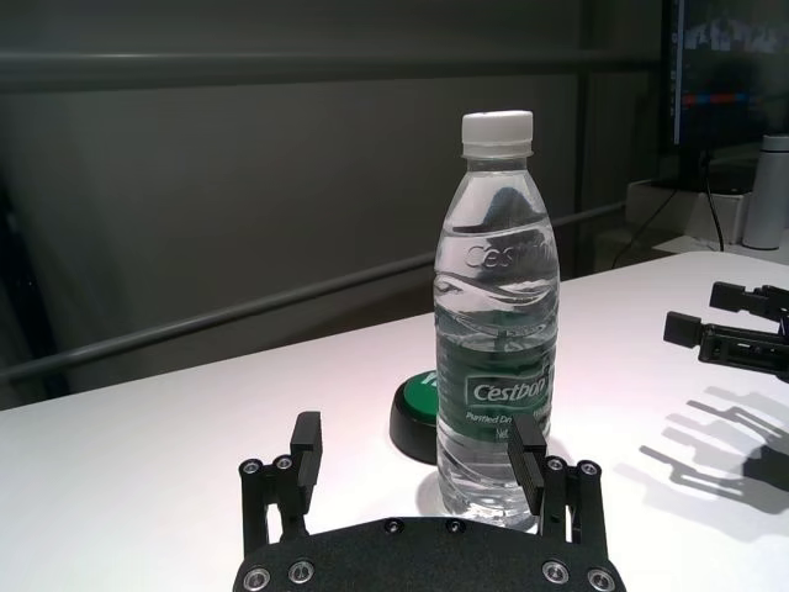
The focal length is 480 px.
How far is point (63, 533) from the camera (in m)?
0.295
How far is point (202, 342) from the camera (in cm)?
95.0
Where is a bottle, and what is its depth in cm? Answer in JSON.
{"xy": [497, 262], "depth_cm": 23.4}
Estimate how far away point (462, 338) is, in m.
0.248
